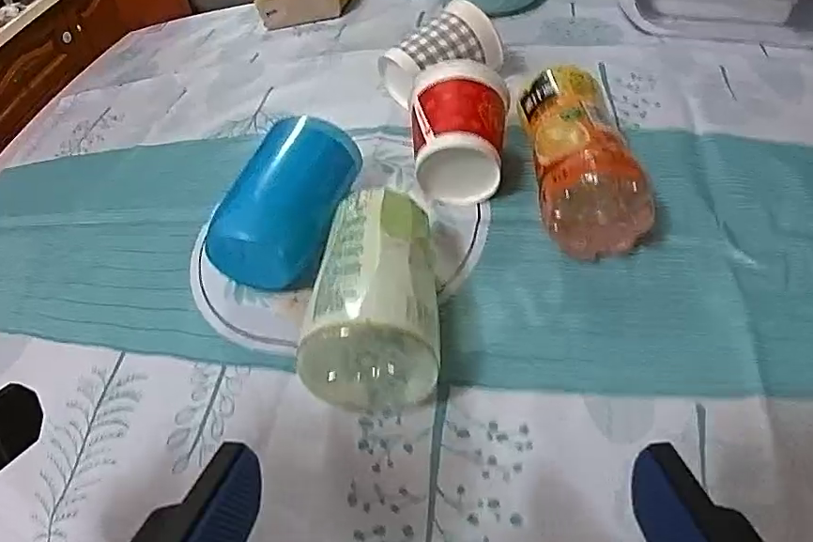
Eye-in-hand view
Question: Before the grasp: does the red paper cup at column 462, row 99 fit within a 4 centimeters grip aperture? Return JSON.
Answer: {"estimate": false}

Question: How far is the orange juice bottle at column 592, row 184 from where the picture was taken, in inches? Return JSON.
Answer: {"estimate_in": 11.3}

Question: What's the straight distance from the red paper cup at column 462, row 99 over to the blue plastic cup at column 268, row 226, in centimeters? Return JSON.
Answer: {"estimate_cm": 14.4}

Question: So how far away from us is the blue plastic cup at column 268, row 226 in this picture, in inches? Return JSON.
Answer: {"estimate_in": 12.1}

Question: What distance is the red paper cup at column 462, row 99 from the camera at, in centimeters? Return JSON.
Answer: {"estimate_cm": 34.8}

